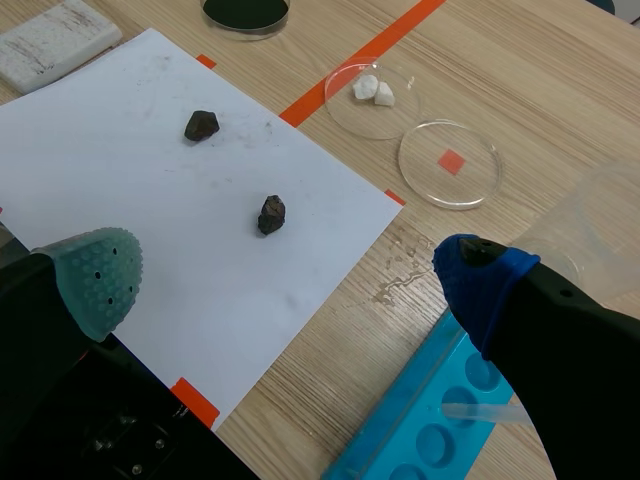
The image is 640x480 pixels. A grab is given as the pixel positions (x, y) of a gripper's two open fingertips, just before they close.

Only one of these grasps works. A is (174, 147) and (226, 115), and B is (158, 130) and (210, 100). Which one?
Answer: A

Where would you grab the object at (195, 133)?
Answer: [[197, 160], [208, 104]]

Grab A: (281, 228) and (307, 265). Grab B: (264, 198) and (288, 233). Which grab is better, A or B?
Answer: B

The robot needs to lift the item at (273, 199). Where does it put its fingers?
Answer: [[243, 218], [298, 218]]

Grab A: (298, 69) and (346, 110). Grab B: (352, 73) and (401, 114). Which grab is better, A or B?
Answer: B

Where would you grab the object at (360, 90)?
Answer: [[340, 109], [395, 79]]

